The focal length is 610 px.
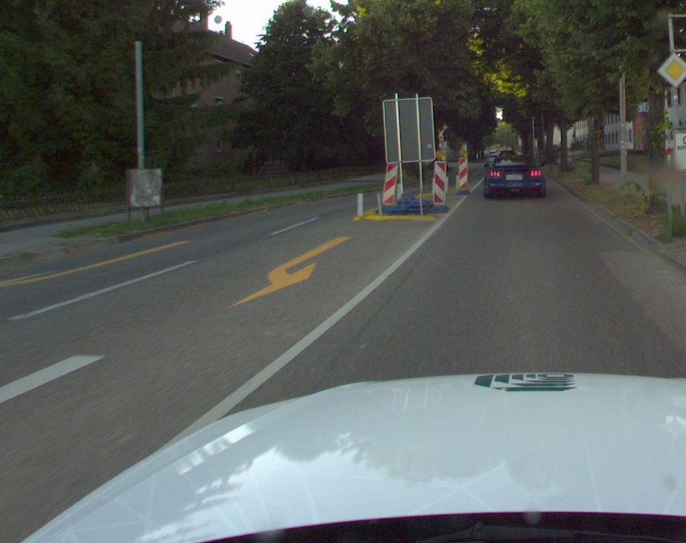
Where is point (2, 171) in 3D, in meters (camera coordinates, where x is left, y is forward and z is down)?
(10.08, 22.29, -3.31)

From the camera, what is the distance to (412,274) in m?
7.74

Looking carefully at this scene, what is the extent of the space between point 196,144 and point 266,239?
492 inches

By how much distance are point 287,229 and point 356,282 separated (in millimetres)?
5811

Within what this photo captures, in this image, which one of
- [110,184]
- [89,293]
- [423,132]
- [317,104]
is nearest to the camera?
[89,293]

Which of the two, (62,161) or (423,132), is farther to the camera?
(62,161)

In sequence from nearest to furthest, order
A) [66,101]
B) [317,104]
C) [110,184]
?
[66,101]
[110,184]
[317,104]

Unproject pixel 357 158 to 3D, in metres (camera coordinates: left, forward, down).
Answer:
(-1.16, 44.77, -7.96)

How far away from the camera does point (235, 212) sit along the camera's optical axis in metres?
17.4

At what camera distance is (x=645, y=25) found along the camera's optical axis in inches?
347

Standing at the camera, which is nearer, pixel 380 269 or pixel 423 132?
pixel 380 269

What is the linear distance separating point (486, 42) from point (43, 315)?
3856cm

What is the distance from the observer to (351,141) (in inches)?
1721

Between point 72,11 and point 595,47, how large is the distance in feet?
58.4

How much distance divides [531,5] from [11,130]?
15905 millimetres

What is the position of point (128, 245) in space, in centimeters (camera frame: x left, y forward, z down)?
(362, 1251, -56)

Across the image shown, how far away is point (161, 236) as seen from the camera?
13.6 m

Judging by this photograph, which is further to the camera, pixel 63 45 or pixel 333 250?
pixel 63 45

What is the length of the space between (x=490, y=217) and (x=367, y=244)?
4073mm

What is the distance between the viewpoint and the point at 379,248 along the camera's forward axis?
32.5 ft

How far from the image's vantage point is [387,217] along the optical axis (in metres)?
14.1

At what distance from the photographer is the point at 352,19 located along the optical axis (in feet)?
100

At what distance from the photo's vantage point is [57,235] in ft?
44.9
